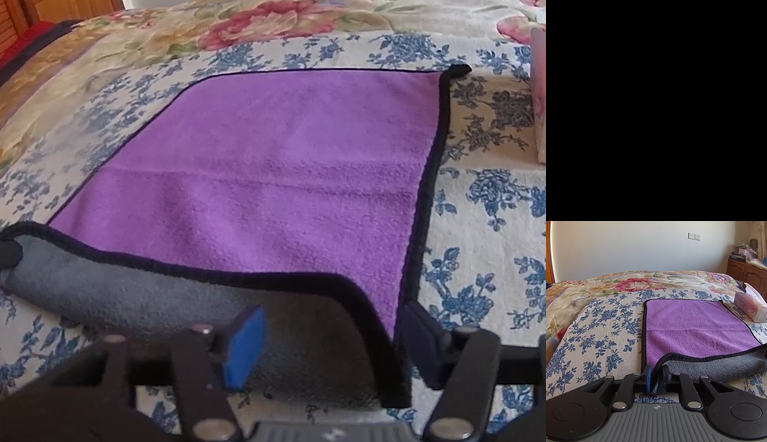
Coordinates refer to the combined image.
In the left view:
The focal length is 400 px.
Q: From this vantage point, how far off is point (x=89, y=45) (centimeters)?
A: 76.3 cm
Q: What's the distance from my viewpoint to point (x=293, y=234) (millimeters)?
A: 220 mm
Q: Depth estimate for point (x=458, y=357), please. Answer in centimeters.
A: 8.1 cm
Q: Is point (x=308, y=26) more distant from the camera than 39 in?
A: no
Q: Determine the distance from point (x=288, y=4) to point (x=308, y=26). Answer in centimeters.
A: 15.9 cm
